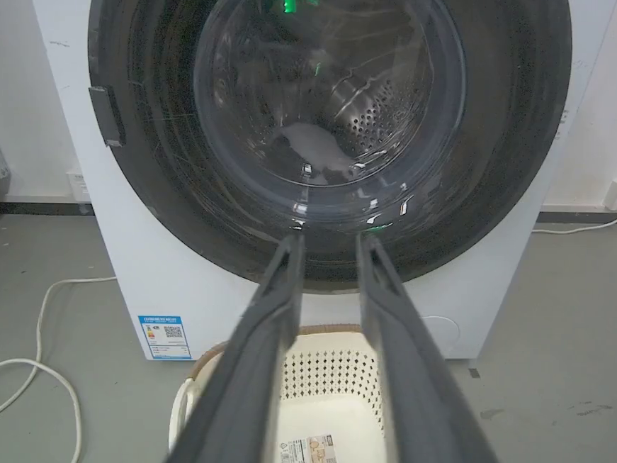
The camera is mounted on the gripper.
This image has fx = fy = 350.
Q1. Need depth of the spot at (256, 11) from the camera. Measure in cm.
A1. 36.7 centimetres.

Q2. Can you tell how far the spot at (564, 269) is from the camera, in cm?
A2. 89.5 centimetres.

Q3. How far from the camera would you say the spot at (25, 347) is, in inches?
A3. 28.3 inches.

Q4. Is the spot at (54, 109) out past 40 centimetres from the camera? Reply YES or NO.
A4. YES.

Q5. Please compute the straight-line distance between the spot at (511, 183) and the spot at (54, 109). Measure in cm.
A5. 114.5 centimetres.

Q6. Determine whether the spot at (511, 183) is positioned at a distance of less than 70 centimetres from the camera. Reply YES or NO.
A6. YES.

